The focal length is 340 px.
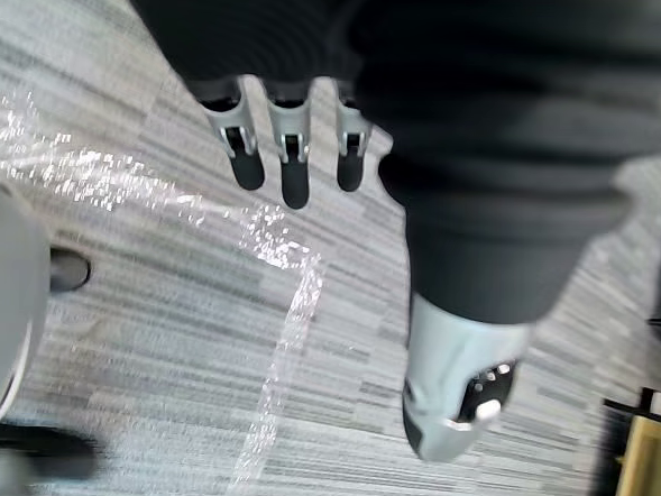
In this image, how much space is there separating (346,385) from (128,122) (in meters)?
0.582

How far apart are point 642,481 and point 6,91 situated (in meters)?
1.834

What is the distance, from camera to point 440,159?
61 millimetres

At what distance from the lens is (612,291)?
119.6 centimetres

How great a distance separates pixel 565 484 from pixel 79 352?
1.404m

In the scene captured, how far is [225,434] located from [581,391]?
3.787 ft

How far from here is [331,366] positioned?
655mm

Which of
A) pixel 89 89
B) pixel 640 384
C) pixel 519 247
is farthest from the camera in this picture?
pixel 640 384

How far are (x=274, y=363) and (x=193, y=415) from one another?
149mm

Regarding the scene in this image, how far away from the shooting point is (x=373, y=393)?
2.306ft

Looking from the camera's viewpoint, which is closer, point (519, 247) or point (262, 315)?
point (519, 247)

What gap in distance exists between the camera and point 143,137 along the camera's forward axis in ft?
1.660

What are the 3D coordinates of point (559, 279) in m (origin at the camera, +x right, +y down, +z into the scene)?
(0.045, 0.006, 0.067)

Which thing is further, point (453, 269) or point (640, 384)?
point (640, 384)

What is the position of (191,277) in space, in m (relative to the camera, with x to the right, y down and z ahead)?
(-0.221, 0.047, 0.539)

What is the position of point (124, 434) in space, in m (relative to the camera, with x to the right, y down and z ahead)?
(-0.305, 0.276, 0.494)

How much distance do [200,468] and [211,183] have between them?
46.3 centimetres

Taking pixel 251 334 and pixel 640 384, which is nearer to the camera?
pixel 251 334

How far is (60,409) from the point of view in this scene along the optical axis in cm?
45.8

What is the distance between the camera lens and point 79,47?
0.468 meters

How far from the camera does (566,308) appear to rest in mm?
1053

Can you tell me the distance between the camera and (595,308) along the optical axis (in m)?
1.141

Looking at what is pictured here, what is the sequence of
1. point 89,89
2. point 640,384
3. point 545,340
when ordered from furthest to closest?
point 640,384, point 545,340, point 89,89
